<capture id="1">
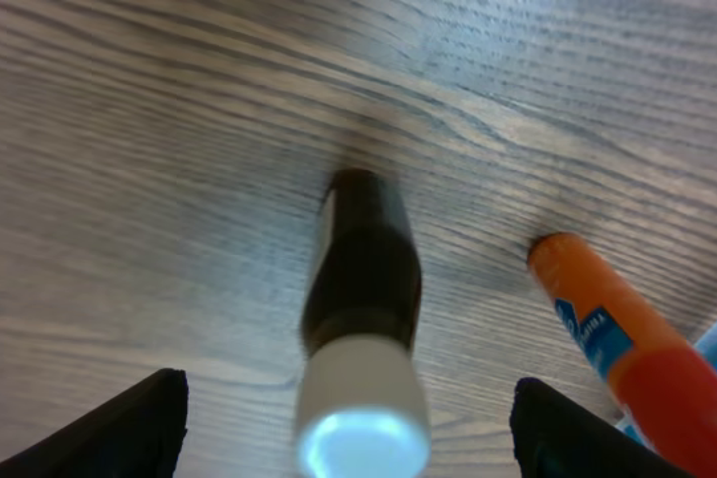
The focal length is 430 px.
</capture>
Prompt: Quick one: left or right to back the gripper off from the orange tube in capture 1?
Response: left

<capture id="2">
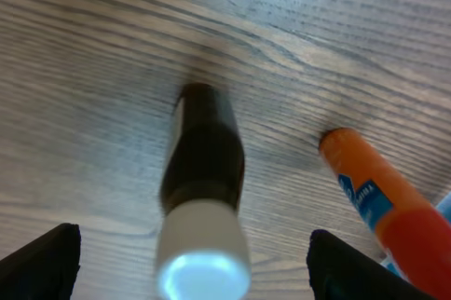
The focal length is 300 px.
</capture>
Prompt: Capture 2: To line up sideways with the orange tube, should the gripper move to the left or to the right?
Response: right

